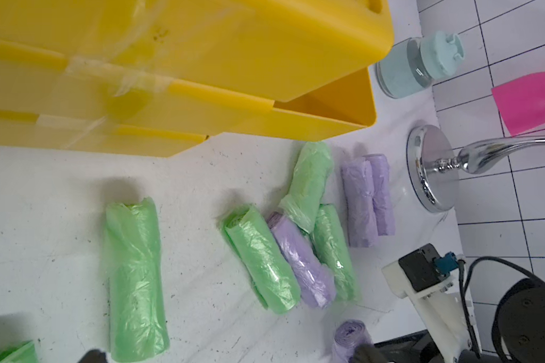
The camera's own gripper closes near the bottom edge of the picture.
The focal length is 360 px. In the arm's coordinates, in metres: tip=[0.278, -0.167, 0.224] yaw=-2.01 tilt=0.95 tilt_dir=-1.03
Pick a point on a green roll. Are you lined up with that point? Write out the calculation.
Green roll: at (138, 332)
Where the gripper would land, going straight down: (40, 301)
Gap right in the image: about 0.059 m
Gap up in the image: about -0.020 m
Image right, in the arm's axes = (cos(yaw), sin(yaw)) = (cos(-2.01), sin(-2.01)) = (-0.425, -0.905)
Image up, in the arm's axes = (-sin(yaw), cos(yaw)) = (0.905, -0.425)
Move = gap right * image right + gap up * image up = 0.059 * (-0.425, -0.905) + (-0.020) * (0.905, -0.425) = (-0.043, -0.045) m
Goal = tip + move = (0.278, -0.167) + (-0.043, -0.045) = (0.235, -0.212) m
Length of the move = sqrt((-0.043)^2 + (-0.045)^2) = 0.062 m
Lined up (within 0.02 m)? 0.062 >= 0.02, so no
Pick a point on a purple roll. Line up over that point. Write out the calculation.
Purple roll: at (312, 274)
Where the gripper would land, going straight down: (40, 301)
Gap right in the image: about 0.254 m
Gap up in the image: about 0.013 m
Image right, in the arm's axes = (cos(yaw), sin(yaw)) = (cos(-2.01), sin(-2.01)) = (-0.425, -0.905)
Image up, in the arm's axes = (-sin(yaw), cos(yaw)) = (0.905, -0.425)
Move = gap right * image right + gap up * image up = 0.254 * (-0.425, -0.905) + 0.013 * (0.905, -0.425) = (-0.096, -0.235) m
Goal = tip + move = (0.278, -0.167) + (-0.096, -0.235) = (0.182, -0.402) m
Length of the move = sqrt((-0.096)^2 + (-0.235)^2) = 0.254 m
Lined up before moving (within 0.02 m)? 0.254 >= 0.02, so no
